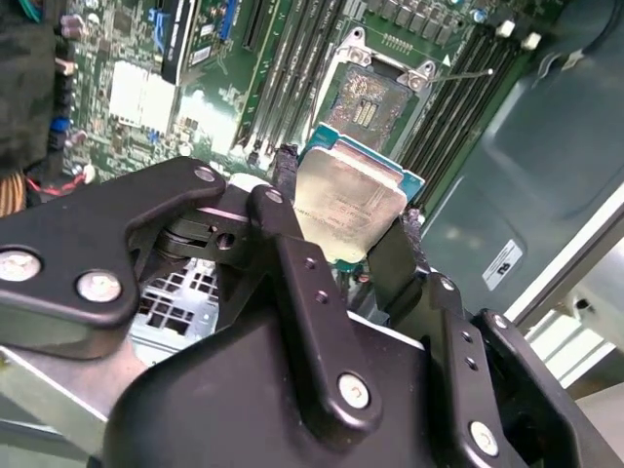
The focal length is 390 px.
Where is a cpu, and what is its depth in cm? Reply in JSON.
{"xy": [346, 207], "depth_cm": 14.4}
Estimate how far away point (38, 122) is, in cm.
26.4
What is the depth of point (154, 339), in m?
0.314
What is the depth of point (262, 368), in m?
0.065
